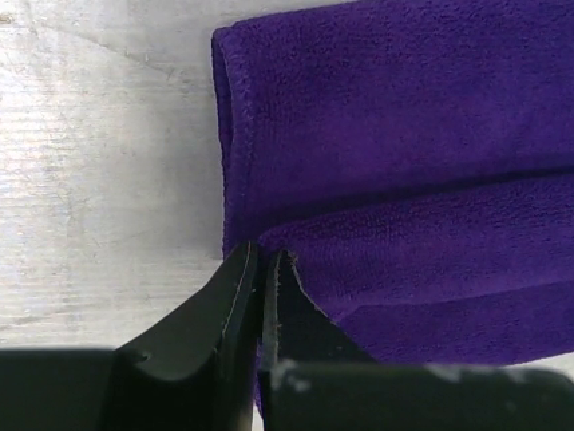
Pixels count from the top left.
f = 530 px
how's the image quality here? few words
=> Soft, slightly blurry
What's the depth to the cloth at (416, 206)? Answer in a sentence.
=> The camera is separated from the cloth at (416, 206) by 17.2 centimeters.
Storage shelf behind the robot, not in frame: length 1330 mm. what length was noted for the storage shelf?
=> The storage shelf is noted as 1330 mm long.
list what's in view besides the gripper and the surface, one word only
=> Towel
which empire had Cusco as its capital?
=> The Inca Empire
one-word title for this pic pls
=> Folded
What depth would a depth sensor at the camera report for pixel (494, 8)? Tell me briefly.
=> The camera depth at pixel (494, 8) is 15.4 centimeters.
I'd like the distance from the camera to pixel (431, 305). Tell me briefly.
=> From the lens, pixel (431, 305) is about 19.8 centimeters away.
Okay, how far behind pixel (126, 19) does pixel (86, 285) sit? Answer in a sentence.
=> Behind pixel (126, 19), at a greater camera distance, sits pixel (86, 285), by 3.3 centimeters.
